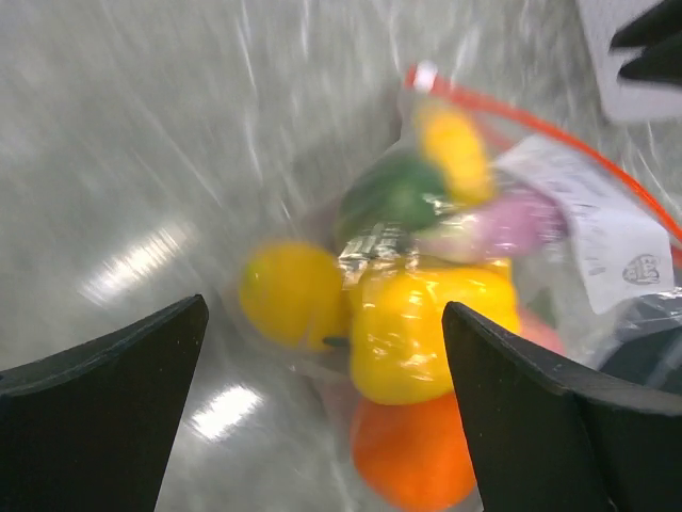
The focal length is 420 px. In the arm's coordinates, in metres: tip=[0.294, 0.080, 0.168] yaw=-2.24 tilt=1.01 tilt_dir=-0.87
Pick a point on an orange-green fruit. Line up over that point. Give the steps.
Orange-green fruit: pixel (292, 298)
Going straight down, the gripper lands at: (282, 304)
Offset right in the picture ≈ 0.005 m
Offset up in the picture ≈ 0.004 m
Picture right, in the arm's axes = (cos(yaw), sin(yaw)) = (cos(-2.24), sin(-2.24)) = (-0.620, -0.784)
Picture up, in the arm's axes = (-sin(yaw), cos(yaw)) = (0.784, -0.620)
Move = offset right × picture right + offset up × picture up = 0.005 × (-0.620, -0.784) + 0.004 × (0.784, -0.620) = (0.000, -0.006) m
New position = tip + move = (0.294, 0.080) + (0.000, -0.006) = (0.294, 0.074) m
Length of the move = √(0.000² + (-0.006)²) = 0.006 m
Lined up to begin with (within 0.02 m)? 0.006 < 0.02, so yes
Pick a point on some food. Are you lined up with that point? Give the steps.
Food: pixel (399, 360)
Going straight down, the gripper lands at: (282, 304)
Offset right in the picture ≈ 0.044 m
Offset up in the picture ≈ -0.024 m
Picture right, in the arm's axes = (cos(yaw), sin(yaw)) = (cos(-2.24), sin(-2.24)) = (-0.620, -0.784)
Picture up, in the arm's axes = (-sin(yaw), cos(yaw)) = (0.784, -0.620)
Move = offset right × picture right + offset up × picture up = 0.044 × (-0.620, -0.784) + (-0.024) × (0.784, -0.620) = (-0.046, -0.020) m
New position = tip + move = (0.294, 0.080) + (-0.046, -0.020) = (0.248, 0.060) m
Length of the move = √((-0.046)² + (-0.020)²) = 0.050 m
Lined up (within 0.02 m)? 0.050 ≥ 0.02, so no
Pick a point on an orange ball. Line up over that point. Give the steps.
Orange ball: pixel (410, 450)
Going straight down, the gripper lands at: (282, 304)
Offset right in the picture ≈ 0.057 m
Offset up in the picture ≈ -0.069 m
Picture right, in the arm's axes = (cos(yaw), sin(yaw)) = (cos(-2.24), sin(-2.24)) = (-0.620, -0.784)
Picture up, in the arm's axes = (-sin(yaw), cos(yaw)) = (0.784, -0.620)
Move = offset right × picture right + offset up × picture up = 0.057 × (-0.620, -0.784) + (-0.069) × (0.784, -0.620) = (-0.089, -0.002) m
New position = tip + move = (0.294, 0.080) + (-0.089, -0.002) = (0.205, 0.078) m
Length of the move = √((-0.089)² + (-0.002)²) = 0.089 m
Lined up to begin with (within 0.02 m)? 0.089 ≥ 0.02, so no
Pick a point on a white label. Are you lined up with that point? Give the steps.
White label: pixel (586, 200)
Going straight down, the gripper lands at: (282, 304)
Offset right in the picture ≈ 0.151 m
Offset up in the picture ≈ 0.059 m
Picture right, in the arm's axes = (cos(yaw), sin(yaw)) = (cos(-2.24), sin(-2.24)) = (-0.620, -0.784)
Picture up, in the arm's axes = (-sin(yaw), cos(yaw)) = (0.784, -0.620)
Move = offset right × picture right + offset up × picture up = 0.151 × (-0.620, -0.784) + 0.059 × (0.784, -0.620) = (-0.047, -0.155) m
New position = tip + move = (0.294, 0.080) + (-0.047, -0.155) = (0.247, -0.075) m
Length of the move = √((-0.047)² + (-0.155)²) = 0.162 m
Lined up (within 0.02 m)? 0.162 ≥ 0.02, so no
